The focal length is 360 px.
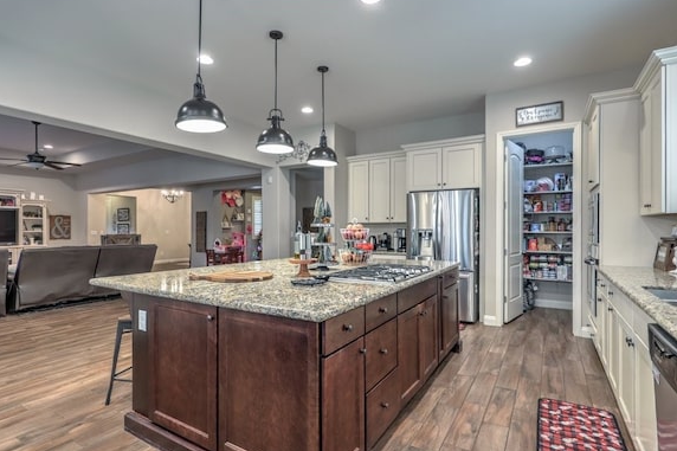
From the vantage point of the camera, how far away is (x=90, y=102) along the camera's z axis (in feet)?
12.2

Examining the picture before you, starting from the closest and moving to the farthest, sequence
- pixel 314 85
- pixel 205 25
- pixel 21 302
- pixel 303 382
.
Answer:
pixel 303 382 < pixel 205 25 < pixel 314 85 < pixel 21 302

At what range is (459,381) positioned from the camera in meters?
2.87

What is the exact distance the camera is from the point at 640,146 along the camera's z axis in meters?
2.94

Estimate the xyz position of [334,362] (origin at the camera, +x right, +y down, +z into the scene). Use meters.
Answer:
(-0.02, 0.59, 1.54)

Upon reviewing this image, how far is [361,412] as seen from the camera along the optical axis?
1758 mm

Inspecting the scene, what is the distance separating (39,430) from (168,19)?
3003mm

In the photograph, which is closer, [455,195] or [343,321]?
[343,321]

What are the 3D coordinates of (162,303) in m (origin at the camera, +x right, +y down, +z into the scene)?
(-0.97, 0.43, 2.00)

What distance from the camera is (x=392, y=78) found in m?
4.09

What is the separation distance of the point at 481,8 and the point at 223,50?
2.24 m

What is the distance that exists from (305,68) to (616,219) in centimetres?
320

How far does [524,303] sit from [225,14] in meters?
5.26

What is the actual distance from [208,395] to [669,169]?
10.2ft

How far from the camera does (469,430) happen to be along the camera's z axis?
2.18 metres

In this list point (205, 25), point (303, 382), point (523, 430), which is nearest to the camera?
point (303, 382)

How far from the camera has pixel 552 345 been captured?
3.74 metres

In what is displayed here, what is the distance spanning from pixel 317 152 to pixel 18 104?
2.63 m

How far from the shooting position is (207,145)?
5.04 m

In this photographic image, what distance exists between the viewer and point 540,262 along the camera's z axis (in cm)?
542

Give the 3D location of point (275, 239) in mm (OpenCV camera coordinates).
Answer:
(-1070, 244, 6148)

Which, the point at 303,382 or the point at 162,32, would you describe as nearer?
the point at 303,382

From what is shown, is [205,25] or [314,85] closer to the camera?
[205,25]
